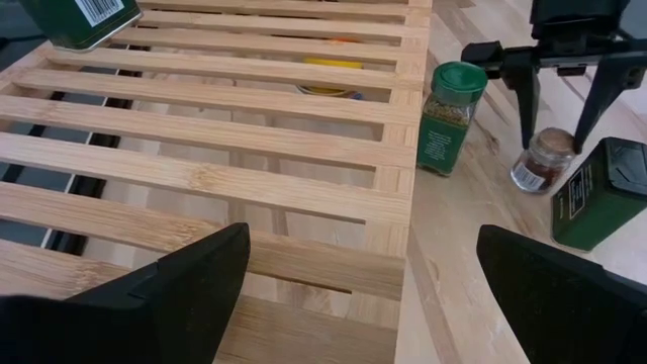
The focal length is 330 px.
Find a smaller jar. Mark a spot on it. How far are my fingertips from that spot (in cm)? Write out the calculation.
Where the fingertips would meet: pixel (356, 242), depth ≈ 11.0 cm
Smaller jar: pixel (544, 160), depth ≈ 28.8 cm
Ahead = object depth - fingertip depth = 28.8 - 11.0 = 17.8 cm
Right of the fingertips ≈ 18.4 cm
Down from the fingertips ≈ -4.2 cm
Straight-line distance = sqrt(ahead^2 + right^2 + down^2) = sqrt(17.8^2 + 18.4^2 + (-4.2)^2) = 25.9 cm
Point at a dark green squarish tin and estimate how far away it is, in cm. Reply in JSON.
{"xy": [598, 201], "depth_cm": 24.5}
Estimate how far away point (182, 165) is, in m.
0.139
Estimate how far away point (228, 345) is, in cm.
9.7
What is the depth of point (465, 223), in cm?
30.6
